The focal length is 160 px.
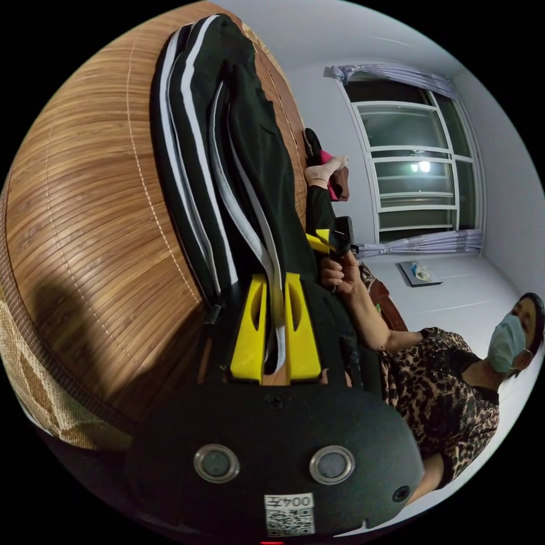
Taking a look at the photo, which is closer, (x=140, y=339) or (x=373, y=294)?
(x=140, y=339)

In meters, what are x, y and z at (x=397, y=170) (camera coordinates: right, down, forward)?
(1.697, -1.486, 1.499)

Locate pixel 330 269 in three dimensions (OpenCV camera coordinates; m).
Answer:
(0.131, -0.021, 0.363)

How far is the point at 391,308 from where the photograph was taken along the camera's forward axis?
53.12 inches

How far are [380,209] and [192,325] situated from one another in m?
2.529

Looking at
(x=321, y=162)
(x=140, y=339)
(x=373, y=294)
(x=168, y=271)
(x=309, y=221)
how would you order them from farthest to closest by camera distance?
(x=373, y=294) → (x=321, y=162) → (x=309, y=221) → (x=168, y=271) → (x=140, y=339)

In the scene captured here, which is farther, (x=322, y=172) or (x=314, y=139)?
(x=314, y=139)

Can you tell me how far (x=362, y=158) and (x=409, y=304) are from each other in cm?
184.5

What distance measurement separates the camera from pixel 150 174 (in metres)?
0.084

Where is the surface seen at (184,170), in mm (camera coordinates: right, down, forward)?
(-71, -84, 97)

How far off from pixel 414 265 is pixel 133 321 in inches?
103.82

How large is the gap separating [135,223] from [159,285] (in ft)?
0.154

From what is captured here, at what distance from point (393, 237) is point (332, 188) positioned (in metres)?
2.000

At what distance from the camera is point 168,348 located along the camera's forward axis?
3.84 inches

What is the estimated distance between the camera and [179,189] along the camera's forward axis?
100mm

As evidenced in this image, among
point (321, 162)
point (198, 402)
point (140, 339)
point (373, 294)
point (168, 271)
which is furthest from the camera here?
point (373, 294)

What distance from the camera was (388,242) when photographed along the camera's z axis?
6.292ft

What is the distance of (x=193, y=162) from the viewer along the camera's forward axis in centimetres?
9.8

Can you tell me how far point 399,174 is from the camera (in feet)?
4.989

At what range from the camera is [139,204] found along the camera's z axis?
0.081 m

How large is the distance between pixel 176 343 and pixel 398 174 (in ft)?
8.971

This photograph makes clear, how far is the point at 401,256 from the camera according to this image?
6.373 ft

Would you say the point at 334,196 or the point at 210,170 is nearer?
the point at 210,170
